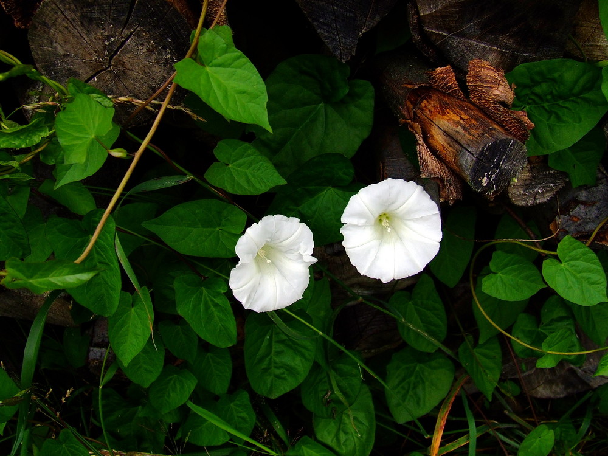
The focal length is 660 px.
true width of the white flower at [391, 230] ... 59 millimetres
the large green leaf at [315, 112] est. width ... 74 millimetres
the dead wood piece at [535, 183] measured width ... 28 millimetres
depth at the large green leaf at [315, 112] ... 433 millimetres
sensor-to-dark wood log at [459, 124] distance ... 381 millimetres
